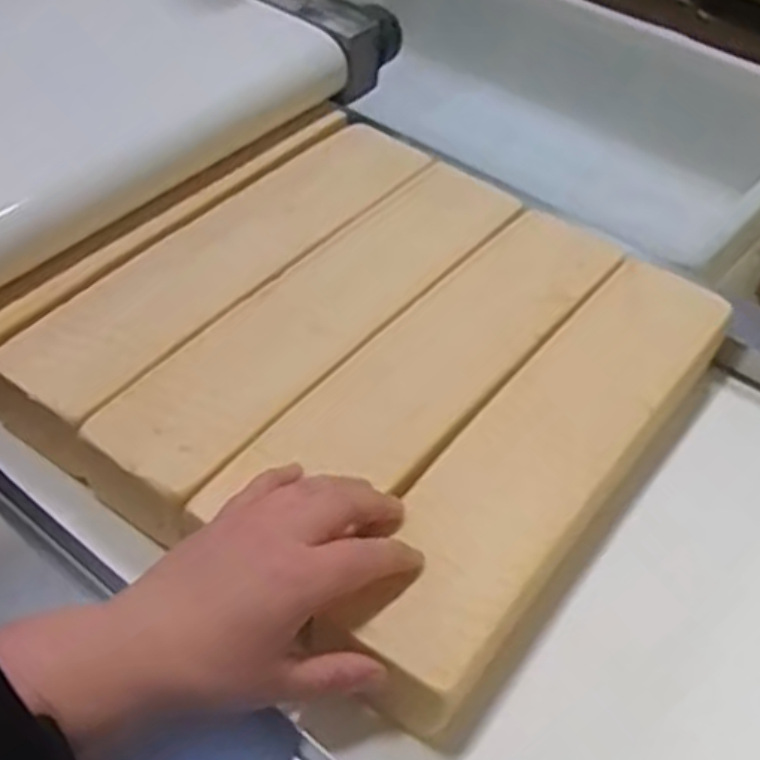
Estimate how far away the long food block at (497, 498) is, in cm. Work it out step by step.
Endpoints: (686, 279), (378, 705)
Actual size ≈ 29.6 cm
Size in pixels = √((686 − 378)² + (705 − 279)²) = 526 px
Focal length ≈ 970 px
Distance = focal length × actual size / size in pixels = 970 × 29.6 / 526 = 54.6 cm
